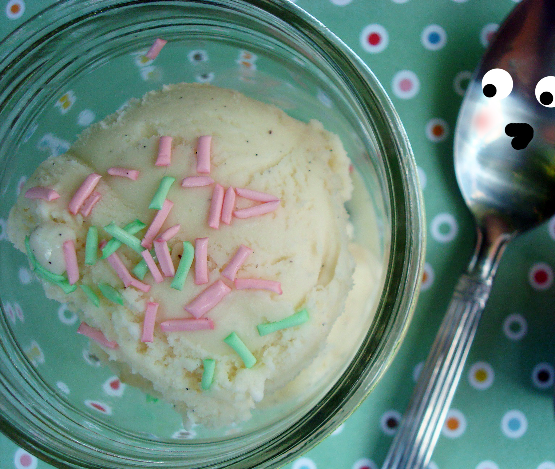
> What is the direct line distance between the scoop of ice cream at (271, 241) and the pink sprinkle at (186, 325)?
21 mm.
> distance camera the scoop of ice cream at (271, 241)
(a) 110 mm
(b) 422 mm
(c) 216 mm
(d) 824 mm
a
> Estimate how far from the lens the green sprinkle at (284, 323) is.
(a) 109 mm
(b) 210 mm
a
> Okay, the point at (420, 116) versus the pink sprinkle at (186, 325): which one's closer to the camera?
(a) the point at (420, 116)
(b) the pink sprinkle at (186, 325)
b
